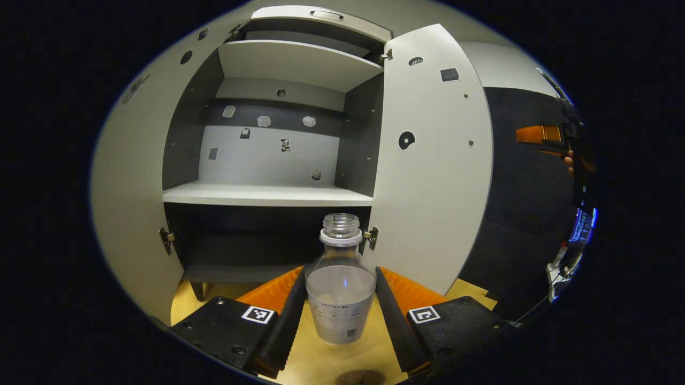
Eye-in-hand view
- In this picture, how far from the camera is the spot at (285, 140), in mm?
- Estimated at 515 millimeters.
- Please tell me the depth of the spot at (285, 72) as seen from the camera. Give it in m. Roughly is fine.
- Approximately 0.40 meters.
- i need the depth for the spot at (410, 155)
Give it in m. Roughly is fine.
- Its depth is about 0.28 meters.
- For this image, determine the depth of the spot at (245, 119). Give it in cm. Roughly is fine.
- About 44 centimeters.
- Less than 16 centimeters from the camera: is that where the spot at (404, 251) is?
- no
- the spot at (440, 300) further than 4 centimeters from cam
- yes
